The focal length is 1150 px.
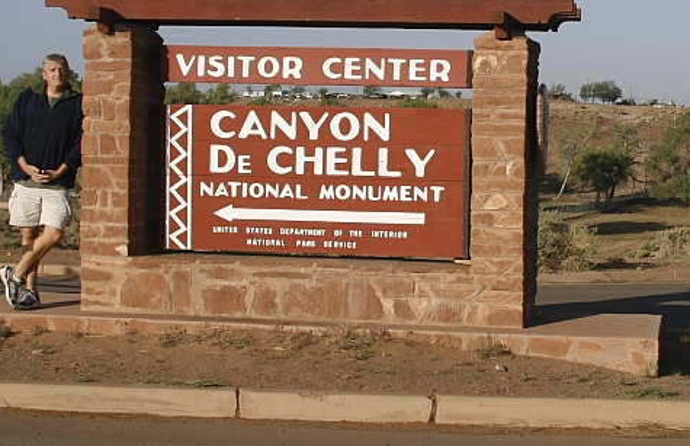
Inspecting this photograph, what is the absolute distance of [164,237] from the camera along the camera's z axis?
33.2ft

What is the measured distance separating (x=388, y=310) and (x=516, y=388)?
1761mm

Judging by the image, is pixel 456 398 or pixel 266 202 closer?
pixel 456 398

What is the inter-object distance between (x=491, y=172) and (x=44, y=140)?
12.4 ft

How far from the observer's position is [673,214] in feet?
177

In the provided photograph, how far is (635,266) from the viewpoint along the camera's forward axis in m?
21.3

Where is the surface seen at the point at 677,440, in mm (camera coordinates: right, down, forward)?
(2040, 1336, 7113)

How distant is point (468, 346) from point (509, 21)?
8.44 feet

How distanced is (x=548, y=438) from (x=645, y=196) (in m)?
57.1

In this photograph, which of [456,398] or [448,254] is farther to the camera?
[448,254]

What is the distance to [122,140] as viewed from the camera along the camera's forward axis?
9.70m

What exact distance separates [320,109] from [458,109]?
116cm

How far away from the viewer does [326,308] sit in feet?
31.2

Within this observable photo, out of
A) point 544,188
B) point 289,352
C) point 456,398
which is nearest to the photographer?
point 456,398

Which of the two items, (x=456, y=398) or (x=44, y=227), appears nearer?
(x=456, y=398)

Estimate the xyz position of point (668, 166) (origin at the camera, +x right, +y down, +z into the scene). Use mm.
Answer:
(16632, -2912, 59265)

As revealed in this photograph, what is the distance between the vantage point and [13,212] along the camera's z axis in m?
9.83

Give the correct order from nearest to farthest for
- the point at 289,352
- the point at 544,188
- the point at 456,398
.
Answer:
the point at 456,398 → the point at 289,352 → the point at 544,188

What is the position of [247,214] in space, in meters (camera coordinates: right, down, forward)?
(-0.84, -0.07, 9.88)

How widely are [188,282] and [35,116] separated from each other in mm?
1943

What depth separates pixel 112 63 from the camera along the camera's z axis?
972cm

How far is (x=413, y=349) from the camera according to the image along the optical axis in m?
8.97

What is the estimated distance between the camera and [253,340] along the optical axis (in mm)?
9135
